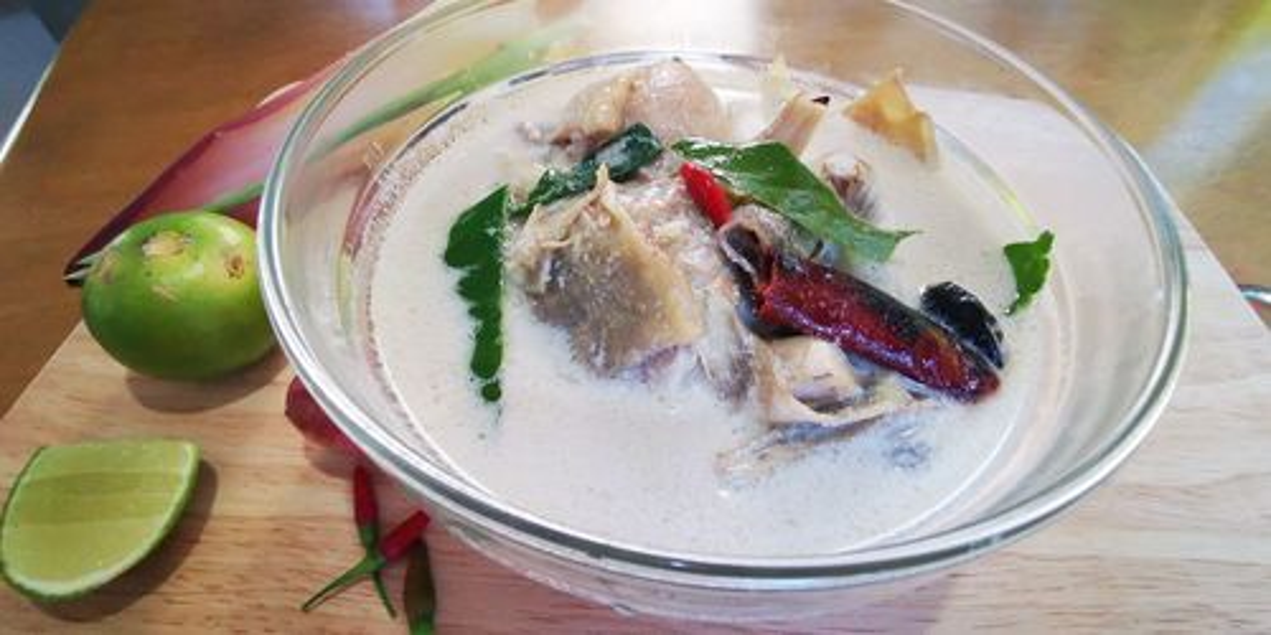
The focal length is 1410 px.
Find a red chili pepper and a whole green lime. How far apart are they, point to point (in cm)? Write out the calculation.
Red chili pepper: at (870, 326), depth ~ 29.7 cm
Whole green lime: at (179, 298), depth ~ 33.3 cm
Gap in the image plane ~ 15.8 cm
Depth gap = 33.3 - 29.7 = 3.6 cm
Straight-line distance = sqrt(gap in the image plane**2 + depth gap**2) = sqrt(15.8**2 + 3.6**2) = 16.2 cm
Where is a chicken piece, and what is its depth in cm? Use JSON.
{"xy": [702, 278], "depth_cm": 30.7}
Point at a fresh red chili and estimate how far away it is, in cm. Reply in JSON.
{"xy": [369, 527], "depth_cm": 31.6}
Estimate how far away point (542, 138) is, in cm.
37.0
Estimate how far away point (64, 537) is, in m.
0.310
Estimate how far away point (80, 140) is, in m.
0.461
